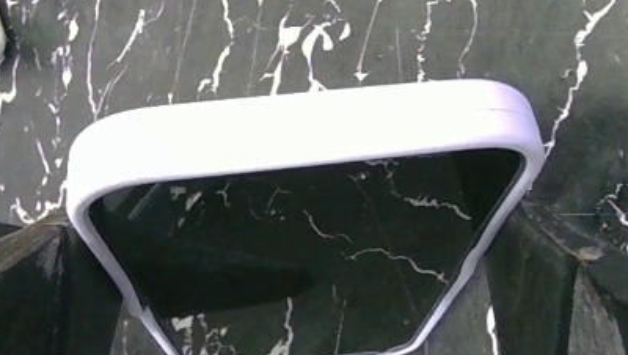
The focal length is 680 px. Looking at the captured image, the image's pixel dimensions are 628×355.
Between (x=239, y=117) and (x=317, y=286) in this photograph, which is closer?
(x=239, y=117)

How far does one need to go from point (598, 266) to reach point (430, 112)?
0.032 m

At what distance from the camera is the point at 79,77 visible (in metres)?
0.317

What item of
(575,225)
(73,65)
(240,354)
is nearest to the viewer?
(240,354)

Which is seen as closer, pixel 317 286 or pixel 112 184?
pixel 112 184

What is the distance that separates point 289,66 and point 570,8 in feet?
0.334

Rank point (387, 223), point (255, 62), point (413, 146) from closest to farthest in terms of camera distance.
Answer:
point (413, 146) < point (387, 223) < point (255, 62)

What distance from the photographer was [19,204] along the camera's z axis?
1.171 feet

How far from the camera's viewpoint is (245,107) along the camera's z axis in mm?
104

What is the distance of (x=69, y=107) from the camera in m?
0.324

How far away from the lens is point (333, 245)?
13.1 cm

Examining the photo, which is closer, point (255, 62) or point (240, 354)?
point (240, 354)

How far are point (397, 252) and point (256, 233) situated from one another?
0.030 m

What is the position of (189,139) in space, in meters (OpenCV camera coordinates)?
(-0.019, -0.006, 0.102)

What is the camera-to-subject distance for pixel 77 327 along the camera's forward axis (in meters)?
0.116

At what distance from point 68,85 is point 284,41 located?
0.129m

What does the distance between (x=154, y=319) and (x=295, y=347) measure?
0.125 feet

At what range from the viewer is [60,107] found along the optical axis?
0.328 m

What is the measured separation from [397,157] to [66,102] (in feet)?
0.850

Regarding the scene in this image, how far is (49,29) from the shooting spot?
326mm

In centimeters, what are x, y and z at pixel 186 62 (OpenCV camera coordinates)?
(-5.2, -4.7, 27.8)

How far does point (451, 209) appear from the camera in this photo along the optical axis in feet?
0.408

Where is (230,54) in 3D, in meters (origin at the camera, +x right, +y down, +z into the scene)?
(-0.032, -0.048, 0.263)
